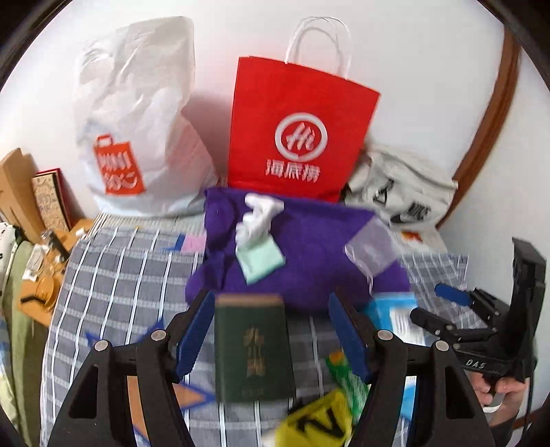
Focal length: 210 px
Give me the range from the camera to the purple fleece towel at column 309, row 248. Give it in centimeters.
36.5
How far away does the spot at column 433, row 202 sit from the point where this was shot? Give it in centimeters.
40.6
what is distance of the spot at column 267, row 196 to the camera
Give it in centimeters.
38.7
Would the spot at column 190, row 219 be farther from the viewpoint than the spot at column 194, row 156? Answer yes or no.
Yes.
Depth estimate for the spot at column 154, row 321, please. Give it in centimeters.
23.6
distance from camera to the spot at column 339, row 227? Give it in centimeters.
41.2
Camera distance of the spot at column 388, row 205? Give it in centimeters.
40.6
